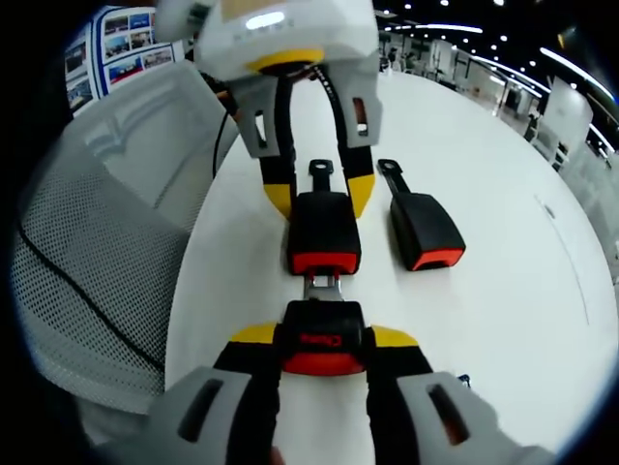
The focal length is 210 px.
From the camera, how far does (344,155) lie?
132 millimetres

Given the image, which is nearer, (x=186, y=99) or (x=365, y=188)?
(x=365, y=188)

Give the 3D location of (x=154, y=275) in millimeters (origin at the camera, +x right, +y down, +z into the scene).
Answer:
(-172, 41, 164)

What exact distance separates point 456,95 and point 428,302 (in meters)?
1.377

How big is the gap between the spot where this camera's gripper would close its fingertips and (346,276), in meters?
0.047

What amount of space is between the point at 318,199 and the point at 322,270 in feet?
0.197

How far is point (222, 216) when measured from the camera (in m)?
0.196

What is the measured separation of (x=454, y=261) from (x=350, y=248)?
0.093 m

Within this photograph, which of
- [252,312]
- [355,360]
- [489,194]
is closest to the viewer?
[355,360]

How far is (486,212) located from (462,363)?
19.1 centimetres

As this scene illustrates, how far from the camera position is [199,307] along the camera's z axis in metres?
0.138

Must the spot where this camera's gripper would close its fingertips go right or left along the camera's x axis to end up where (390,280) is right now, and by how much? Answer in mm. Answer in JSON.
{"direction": "right", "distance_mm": 54}

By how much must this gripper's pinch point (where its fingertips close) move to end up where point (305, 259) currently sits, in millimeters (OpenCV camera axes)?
(-12, -47, 12)

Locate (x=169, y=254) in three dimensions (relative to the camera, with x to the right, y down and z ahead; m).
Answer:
(-0.173, 0.020, 0.196)

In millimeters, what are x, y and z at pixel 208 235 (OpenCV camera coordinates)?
(-106, -1, 181)

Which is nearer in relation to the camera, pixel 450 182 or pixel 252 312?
pixel 252 312

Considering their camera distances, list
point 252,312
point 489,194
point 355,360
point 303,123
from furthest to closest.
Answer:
point 303,123 > point 489,194 > point 252,312 > point 355,360

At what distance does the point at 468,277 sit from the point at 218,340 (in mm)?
215

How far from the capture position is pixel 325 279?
0.144 meters

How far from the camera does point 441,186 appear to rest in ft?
0.729

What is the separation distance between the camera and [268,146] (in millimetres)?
128

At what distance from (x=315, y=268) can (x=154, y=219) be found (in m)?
0.207

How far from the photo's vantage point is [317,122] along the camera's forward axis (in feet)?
1.101

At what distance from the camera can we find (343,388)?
105mm

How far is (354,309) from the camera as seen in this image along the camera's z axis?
117 mm

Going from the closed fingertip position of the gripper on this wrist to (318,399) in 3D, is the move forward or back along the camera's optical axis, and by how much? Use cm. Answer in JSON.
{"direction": "back", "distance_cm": 2.5}

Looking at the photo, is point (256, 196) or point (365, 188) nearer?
point (365, 188)
